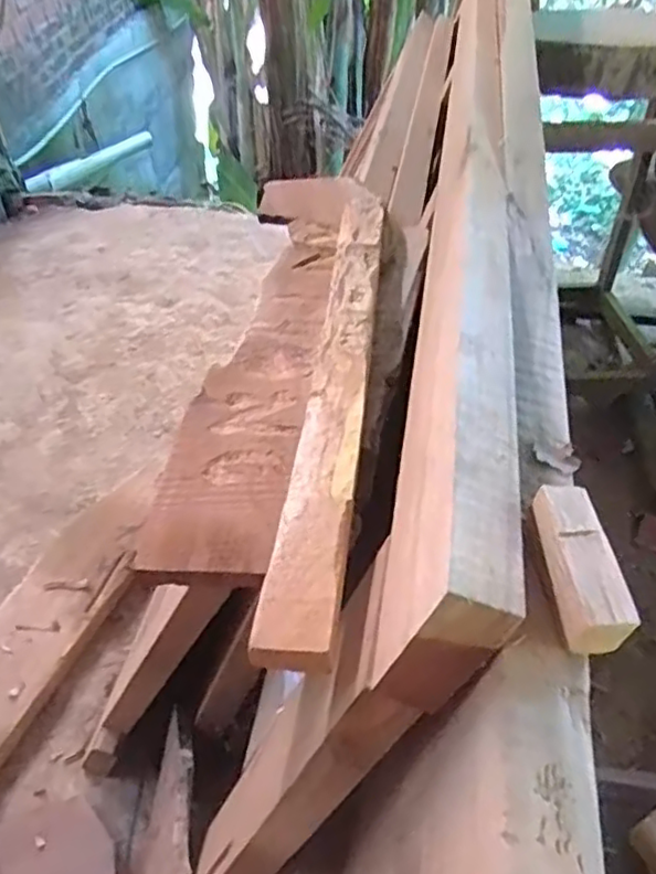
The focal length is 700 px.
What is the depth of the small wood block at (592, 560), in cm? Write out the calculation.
Endpoints: (561, 486), (608, 653)
Physical size ~ 7.6 cm
Size in the image = sqrt((608 - 561)**2 + (653 - 486)**2) = 173 px
Distance = focal length * physical size / size in the image = 700 * 7.6 / 173 = 30.8 cm
